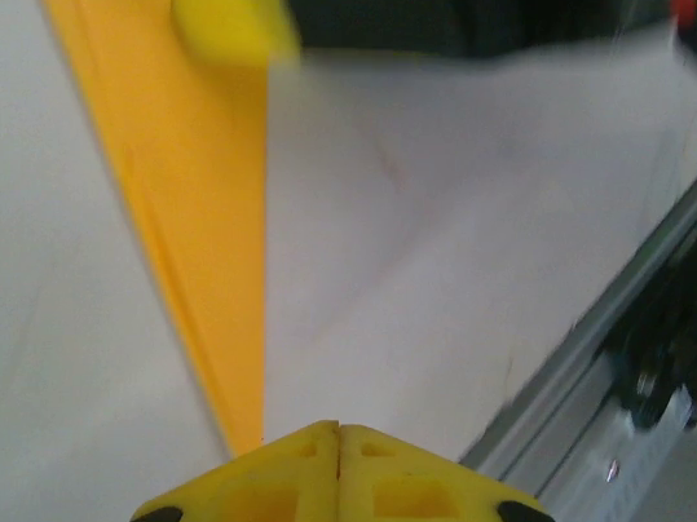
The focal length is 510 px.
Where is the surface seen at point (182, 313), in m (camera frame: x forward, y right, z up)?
(0.132, -0.043, -0.014)

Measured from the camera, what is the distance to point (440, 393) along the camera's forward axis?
0.643 ft

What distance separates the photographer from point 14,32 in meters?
0.10

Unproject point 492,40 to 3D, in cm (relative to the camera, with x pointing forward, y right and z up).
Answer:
(10.2, 2.9, 4.4)

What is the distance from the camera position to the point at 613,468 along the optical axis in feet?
0.94

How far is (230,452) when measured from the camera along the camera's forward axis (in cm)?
14.4

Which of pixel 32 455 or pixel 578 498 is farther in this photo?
pixel 578 498

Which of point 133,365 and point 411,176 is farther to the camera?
point 411,176

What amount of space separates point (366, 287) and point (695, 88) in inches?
10.90

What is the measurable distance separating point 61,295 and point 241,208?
50mm

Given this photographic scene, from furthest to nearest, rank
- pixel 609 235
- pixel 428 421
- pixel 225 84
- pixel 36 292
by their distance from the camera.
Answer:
pixel 609 235 > pixel 428 421 > pixel 225 84 > pixel 36 292

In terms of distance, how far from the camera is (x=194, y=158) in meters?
0.13

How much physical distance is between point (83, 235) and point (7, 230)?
0.01 metres

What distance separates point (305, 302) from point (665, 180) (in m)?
0.25

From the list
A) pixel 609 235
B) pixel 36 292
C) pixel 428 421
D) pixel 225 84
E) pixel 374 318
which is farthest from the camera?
pixel 609 235

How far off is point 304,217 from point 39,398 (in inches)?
3.26

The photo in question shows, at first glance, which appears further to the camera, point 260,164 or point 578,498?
point 578,498

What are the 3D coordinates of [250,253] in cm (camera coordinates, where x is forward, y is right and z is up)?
(14.2, -2.8, 0.2)

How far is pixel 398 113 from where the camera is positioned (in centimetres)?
17.2

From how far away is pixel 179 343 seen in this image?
13.2 centimetres

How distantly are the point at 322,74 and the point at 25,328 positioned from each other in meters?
0.10

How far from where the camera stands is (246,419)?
5.75 inches

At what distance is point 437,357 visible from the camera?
0.634ft
